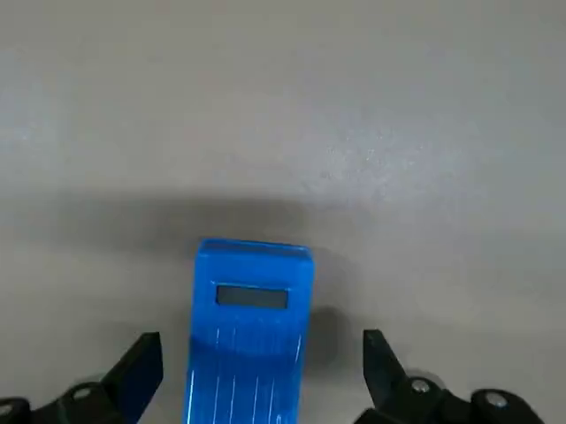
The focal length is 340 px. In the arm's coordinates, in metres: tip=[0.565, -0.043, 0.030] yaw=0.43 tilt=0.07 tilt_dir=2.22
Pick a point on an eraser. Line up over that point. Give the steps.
Eraser: at (249, 332)
Going straight down, the gripper lands at: (265, 333)
Offset right in the picture ≈ -0.006 m
Offset up in the picture ≈ 0.004 m
Picture right, in the arm's axes = (cos(yaw), sin(yaw)) = (cos(0.43), sin(0.43)) = (0.909, 0.417)
Picture up, in the arm's axes = (-sin(yaw), cos(yaw)) = (-0.417, 0.909)
Move = offset right · picture right + offset up · picture up = -0.006 · (0.909, 0.417) + 0.004 · (-0.417, 0.909) = (-0.007, 0.001) m
Target = tip + move = (0.565, -0.043) + (-0.007, 0.001) = (0.558, -0.042) m
Length of the move = √((-0.007)² + 0.001²) = 0.007 m
Lined up before moving (within 0.02 m)? 0.007 < 0.02, so yes
